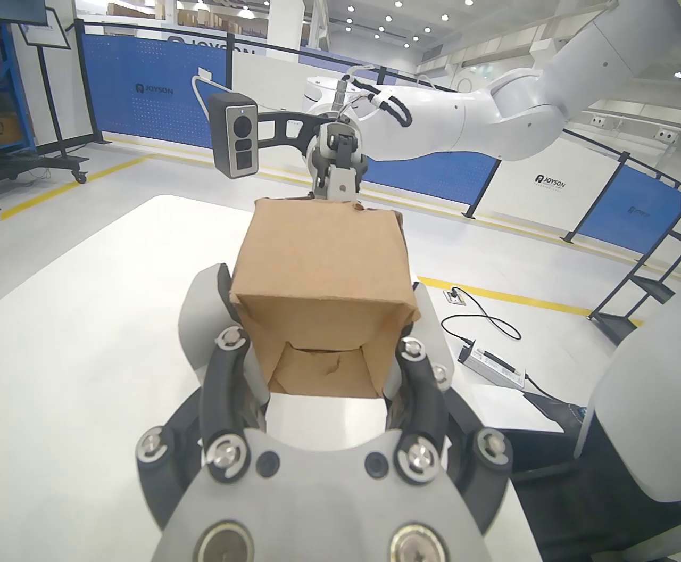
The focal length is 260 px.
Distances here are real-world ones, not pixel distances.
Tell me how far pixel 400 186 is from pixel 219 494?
3.28 meters

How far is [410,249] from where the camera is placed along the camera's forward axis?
214.8 cm

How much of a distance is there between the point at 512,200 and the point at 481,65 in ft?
10.83

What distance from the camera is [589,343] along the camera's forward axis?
4.894 feet

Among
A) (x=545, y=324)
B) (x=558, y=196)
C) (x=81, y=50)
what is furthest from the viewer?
(x=558, y=196)

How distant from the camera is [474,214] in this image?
3.11m

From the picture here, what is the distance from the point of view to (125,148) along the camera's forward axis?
2.67 metres

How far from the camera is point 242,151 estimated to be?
23.5 centimetres

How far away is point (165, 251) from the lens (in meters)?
0.41

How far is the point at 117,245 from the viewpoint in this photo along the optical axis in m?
0.40

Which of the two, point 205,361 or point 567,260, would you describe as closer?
point 205,361

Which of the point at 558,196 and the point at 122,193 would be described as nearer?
the point at 122,193

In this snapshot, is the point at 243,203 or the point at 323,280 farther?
the point at 243,203

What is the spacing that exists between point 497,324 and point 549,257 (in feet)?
5.49

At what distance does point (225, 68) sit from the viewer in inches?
91.89

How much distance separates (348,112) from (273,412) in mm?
329

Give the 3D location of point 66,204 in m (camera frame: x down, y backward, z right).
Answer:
(-0.543, -1.586, -1.730)

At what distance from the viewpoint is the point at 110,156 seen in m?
2.42

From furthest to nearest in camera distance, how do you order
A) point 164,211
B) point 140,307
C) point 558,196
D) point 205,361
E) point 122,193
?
point 558,196 > point 122,193 > point 164,211 > point 140,307 > point 205,361

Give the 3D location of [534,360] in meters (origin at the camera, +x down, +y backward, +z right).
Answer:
(0.396, -1.308, 1.121)

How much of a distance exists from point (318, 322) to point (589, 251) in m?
4.23

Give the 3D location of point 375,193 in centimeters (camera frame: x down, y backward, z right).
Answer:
(-108.8, -301.2, 60.0)

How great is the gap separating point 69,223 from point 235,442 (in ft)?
6.82
